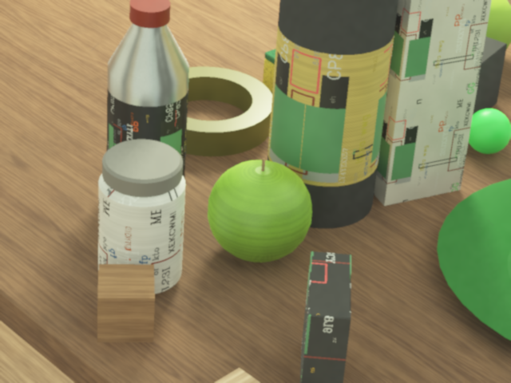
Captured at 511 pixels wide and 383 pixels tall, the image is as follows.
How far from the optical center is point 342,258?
1.02 metres

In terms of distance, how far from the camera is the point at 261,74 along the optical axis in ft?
4.55

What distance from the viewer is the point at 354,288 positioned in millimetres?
1122

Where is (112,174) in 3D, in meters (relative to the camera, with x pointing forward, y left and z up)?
(1.045, 0.099, 0.012)

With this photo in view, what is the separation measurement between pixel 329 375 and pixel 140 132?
0.847ft

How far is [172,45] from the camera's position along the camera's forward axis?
111.8 cm

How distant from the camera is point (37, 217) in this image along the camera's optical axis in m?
1.17

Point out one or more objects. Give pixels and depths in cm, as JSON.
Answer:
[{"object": "block", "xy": [125, 303], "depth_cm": 103.4}, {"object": "jar", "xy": [143, 208], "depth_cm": 104.7}]

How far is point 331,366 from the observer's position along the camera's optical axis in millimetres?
984

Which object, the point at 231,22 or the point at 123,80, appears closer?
the point at 123,80

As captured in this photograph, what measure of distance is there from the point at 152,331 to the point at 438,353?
0.20m

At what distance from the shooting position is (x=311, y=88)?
1.12 metres

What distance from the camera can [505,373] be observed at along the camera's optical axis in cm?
105.0

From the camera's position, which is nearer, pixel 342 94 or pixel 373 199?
pixel 342 94

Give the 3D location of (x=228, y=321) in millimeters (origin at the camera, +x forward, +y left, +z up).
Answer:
(1080, 19, -94)

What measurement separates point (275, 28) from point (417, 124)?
12.60 inches

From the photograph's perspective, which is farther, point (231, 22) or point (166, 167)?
point (231, 22)

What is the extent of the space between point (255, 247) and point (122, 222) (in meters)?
0.11
